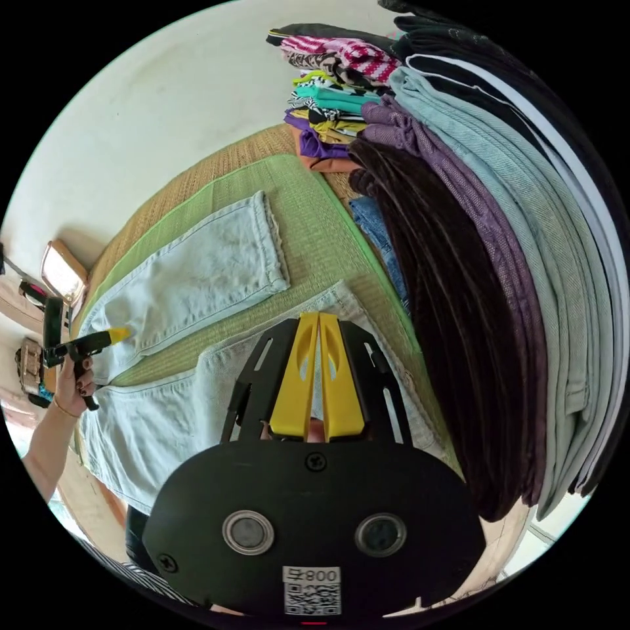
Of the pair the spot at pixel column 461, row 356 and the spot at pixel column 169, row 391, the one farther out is the spot at pixel column 169, row 391.
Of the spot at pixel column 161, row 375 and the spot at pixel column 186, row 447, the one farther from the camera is the spot at pixel column 161, row 375.
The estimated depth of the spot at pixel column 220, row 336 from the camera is 17.2 centimeters.
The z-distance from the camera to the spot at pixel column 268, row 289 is 17.4 centimeters.
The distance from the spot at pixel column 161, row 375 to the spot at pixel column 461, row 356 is 29.8 centimeters.
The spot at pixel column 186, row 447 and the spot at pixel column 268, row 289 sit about 20.2 centimeters from each other.
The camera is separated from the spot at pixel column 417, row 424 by 11.7 centimeters.
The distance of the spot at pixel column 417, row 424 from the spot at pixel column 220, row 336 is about 19.6 centimeters.
